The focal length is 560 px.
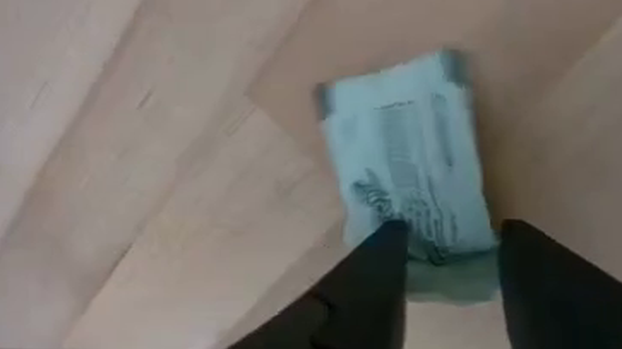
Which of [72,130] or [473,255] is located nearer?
[473,255]

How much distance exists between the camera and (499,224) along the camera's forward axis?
0.108 meters

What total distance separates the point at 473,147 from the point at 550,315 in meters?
0.038

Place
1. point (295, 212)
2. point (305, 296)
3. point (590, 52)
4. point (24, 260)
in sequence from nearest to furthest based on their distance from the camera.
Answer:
point (305, 296) → point (590, 52) → point (295, 212) → point (24, 260)

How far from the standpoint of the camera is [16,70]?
0.477ft

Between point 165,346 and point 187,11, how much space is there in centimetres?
8.2

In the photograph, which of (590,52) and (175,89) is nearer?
(590,52)

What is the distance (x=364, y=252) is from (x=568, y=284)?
3.1cm

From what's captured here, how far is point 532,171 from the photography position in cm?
10.7

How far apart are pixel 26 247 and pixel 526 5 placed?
13.7 centimetres

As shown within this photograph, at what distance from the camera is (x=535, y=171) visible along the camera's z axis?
0.349 ft

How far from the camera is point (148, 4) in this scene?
12.9 centimetres

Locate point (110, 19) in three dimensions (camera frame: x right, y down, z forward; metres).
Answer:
(-0.046, -0.036, 0.133)

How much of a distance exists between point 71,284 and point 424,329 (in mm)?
92

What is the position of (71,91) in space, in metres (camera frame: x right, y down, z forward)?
(-0.057, -0.020, 0.141)

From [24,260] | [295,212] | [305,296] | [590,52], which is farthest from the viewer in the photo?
[24,260]

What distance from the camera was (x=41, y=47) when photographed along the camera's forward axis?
141 mm

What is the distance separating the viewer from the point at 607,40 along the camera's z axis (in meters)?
0.097

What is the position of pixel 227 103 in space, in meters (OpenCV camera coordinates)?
(-0.018, -0.016, 0.127)

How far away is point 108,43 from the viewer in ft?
0.442

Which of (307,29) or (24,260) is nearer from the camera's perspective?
(307,29)

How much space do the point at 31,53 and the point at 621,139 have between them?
0.136m

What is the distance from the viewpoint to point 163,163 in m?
0.136
